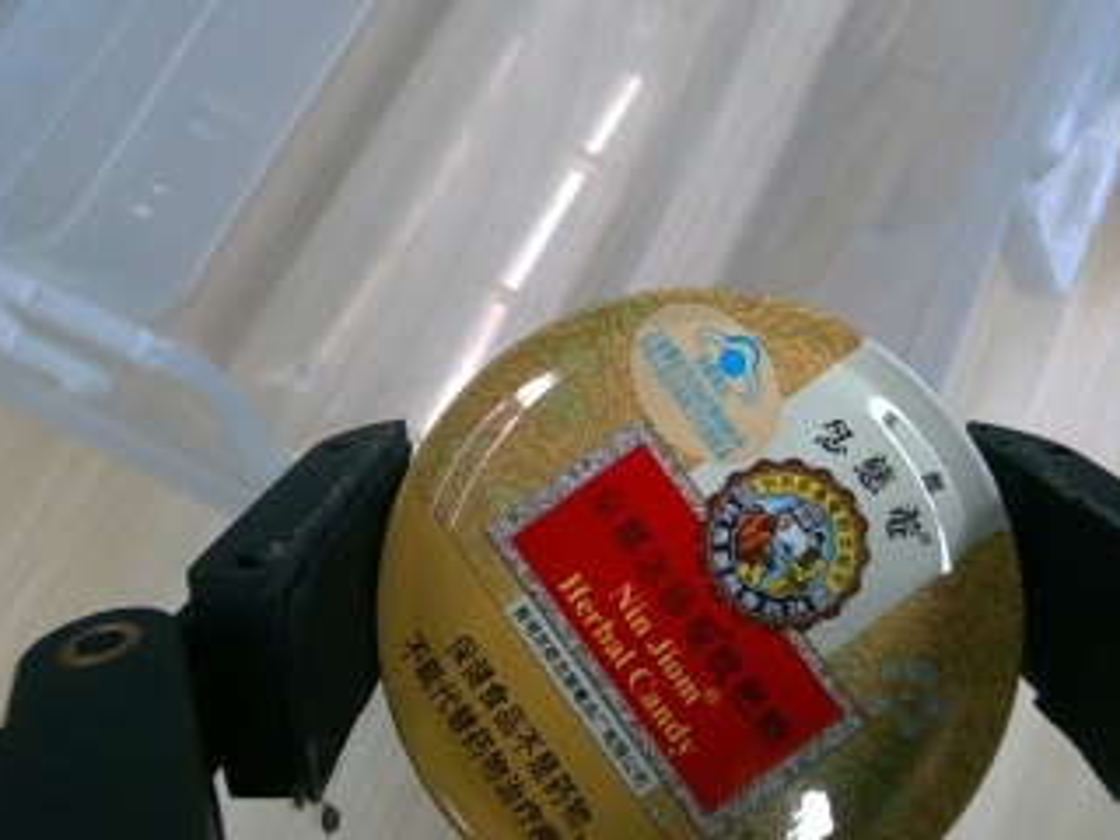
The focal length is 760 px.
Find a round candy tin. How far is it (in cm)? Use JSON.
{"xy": [701, 600], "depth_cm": 7.5}
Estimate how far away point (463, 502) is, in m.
0.077
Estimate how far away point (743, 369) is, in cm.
7.7
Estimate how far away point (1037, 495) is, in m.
0.083
